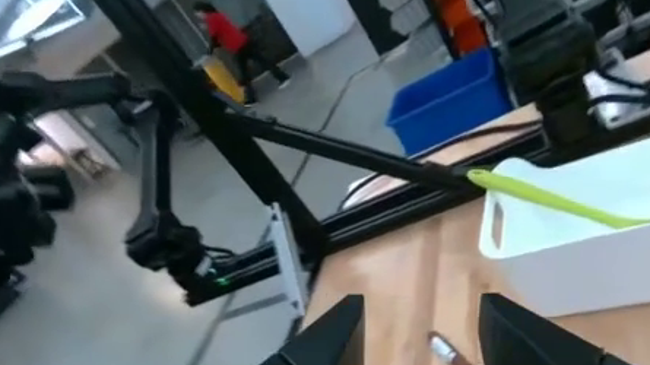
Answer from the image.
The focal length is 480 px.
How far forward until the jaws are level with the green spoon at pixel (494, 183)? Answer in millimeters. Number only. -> 316
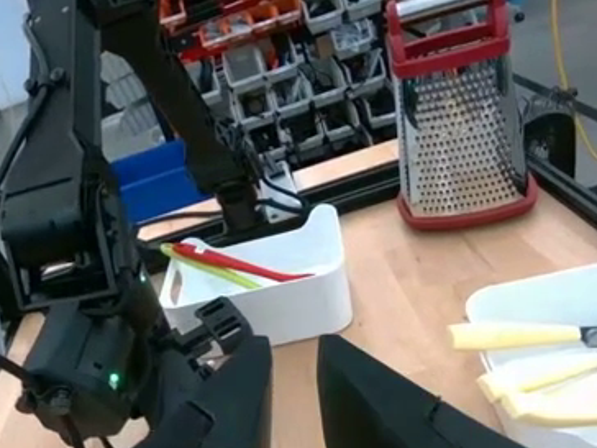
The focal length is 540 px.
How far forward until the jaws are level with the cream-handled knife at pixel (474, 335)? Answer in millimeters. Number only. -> 224
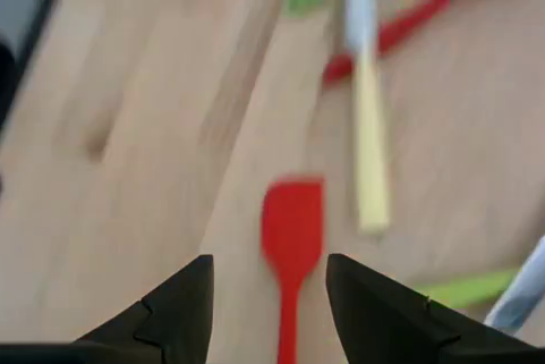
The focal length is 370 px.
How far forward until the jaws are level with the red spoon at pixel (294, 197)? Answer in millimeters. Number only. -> 128
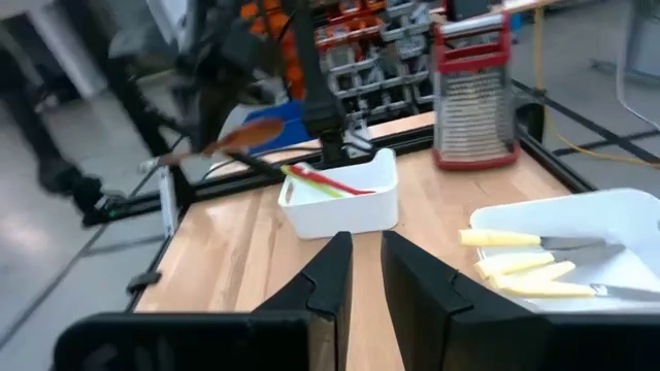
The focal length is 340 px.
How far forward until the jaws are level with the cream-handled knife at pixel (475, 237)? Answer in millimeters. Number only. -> 223
